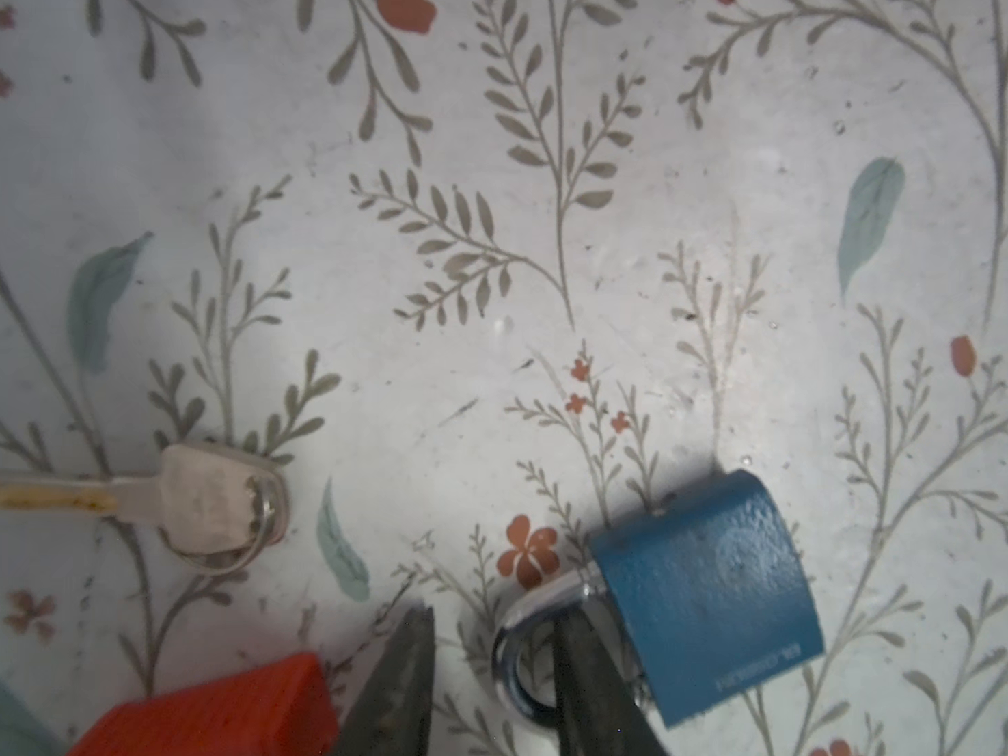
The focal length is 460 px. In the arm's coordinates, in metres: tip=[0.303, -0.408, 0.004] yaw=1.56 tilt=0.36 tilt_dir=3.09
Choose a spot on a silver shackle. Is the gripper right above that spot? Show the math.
Silver shackle: pixel (510, 657)
Where the gripper would land: (489, 630)
Gap right in the image ≈ 0.004 m
Gap up in the image ≈ -0.005 m
Image right, in the arm's axes = (cos(yaw), sin(yaw)) = (cos(1.56), sin(1.56)) = (0.011, 1.000)
Image up, in the arm's axes = (-sin(yaw), cos(yaw)) = (-1.000, 0.011)
Move = gap right × image right + gap up × image up = 0.004 × (0.011, 1.000) + (-0.005) × (-1.000, 0.011) = (0.005, 0.004) m
New position = tip + move = (0.303, -0.408) + (0.005, 0.004) = (0.308, -0.404) m
Length of the move = √(0.005² + 0.004²) = 0.006 m
Lined up (within 0.02 m)? 0.006 < 0.02, so yes
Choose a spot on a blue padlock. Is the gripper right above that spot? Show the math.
Blue padlock: pixel (706, 603)
Where the gripper would land: (489, 630)
Gap right in the image ≈ 0.040 m
Gap up in the image ≈ 0.011 m
Image right, in the arm's axes = (cos(yaw), sin(yaw)) = (cos(1.56), sin(1.56)) = (0.011, 1.000)
Image up, in the arm's axes = (-sin(yaw), cos(yaw)) = (-1.000, 0.011)
Move = gap right × image right + gap up × image up = 0.040 × (0.011, 1.000) + 0.011 × (-1.000, 0.011) = (-0.011, 0.040) m
New position = tip + move = (0.303, -0.408) + (-0.011, 0.040) = (0.292, -0.368) m
Length of the move = √((-0.011)² + 0.040²) = 0.041 m
Lined up (within 0.02 m)? 0.041 ≥ 0.02, so no
